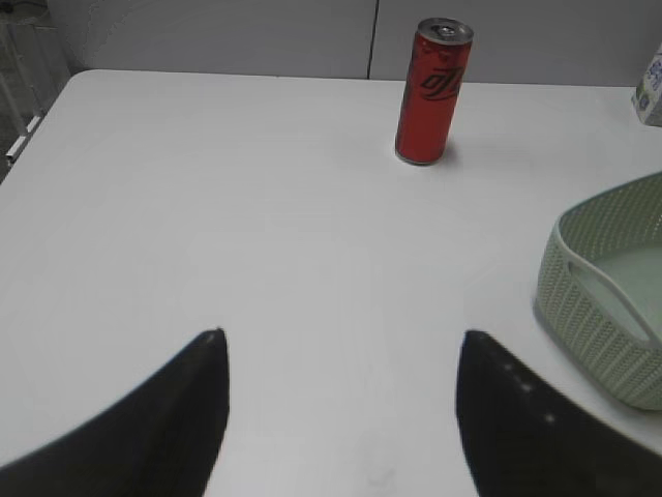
Can you see if the basket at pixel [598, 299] is left of the fingertips? Return a boolean.
False
Give the along-axis distance from the fingertip plane to the basket.
Looks like 21.8 cm.
